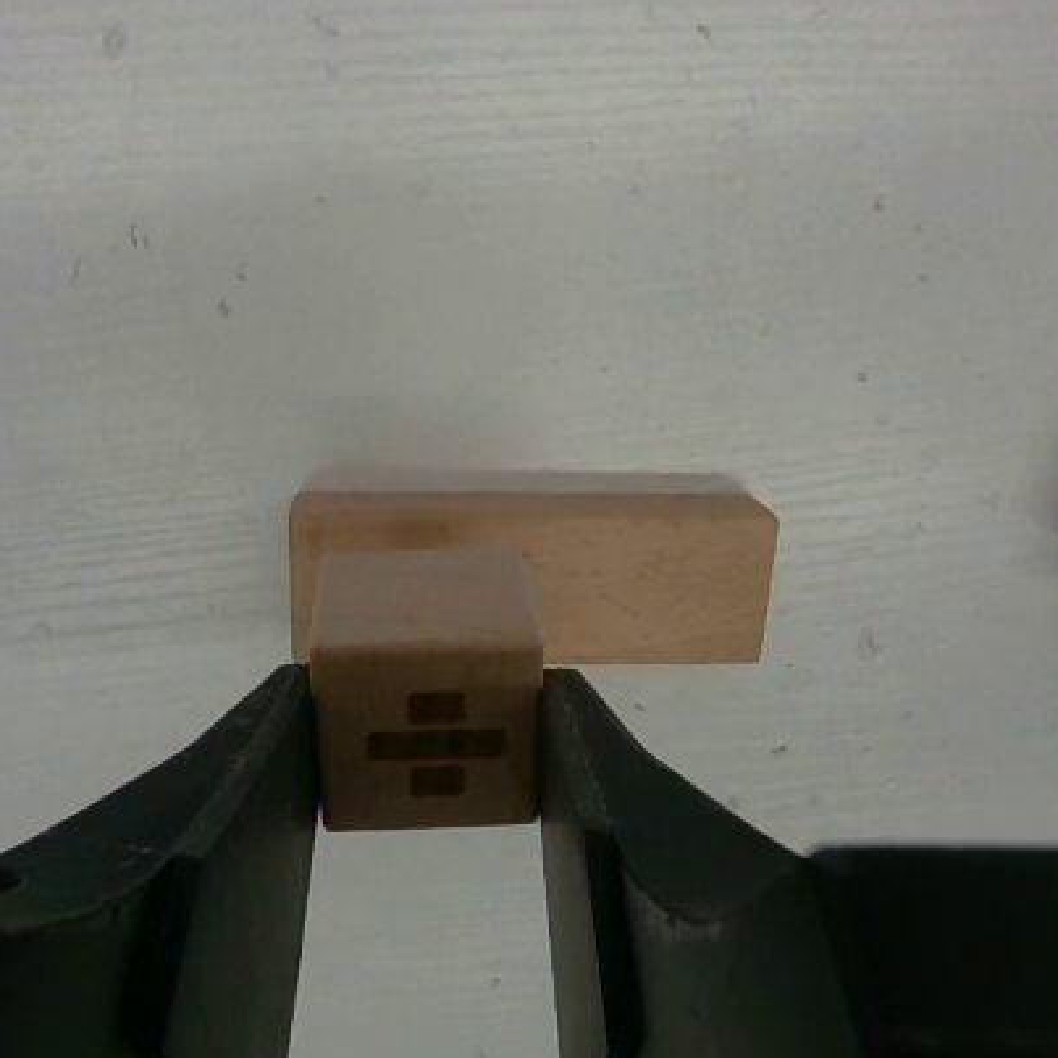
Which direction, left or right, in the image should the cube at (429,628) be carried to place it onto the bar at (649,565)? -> right
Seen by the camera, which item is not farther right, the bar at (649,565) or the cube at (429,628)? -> the cube
